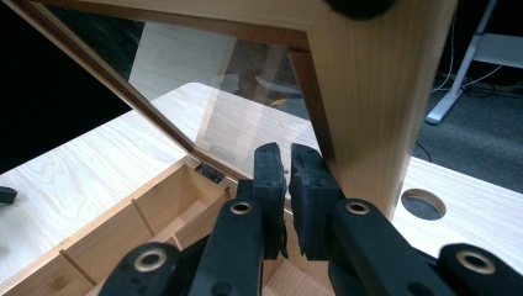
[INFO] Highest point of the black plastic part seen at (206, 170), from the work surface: 3.0 in
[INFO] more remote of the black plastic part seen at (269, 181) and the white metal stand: The white metal stand
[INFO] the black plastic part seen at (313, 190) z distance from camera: 3.7 in
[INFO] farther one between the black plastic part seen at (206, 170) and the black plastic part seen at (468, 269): The black plastic part seen at (206, 170)
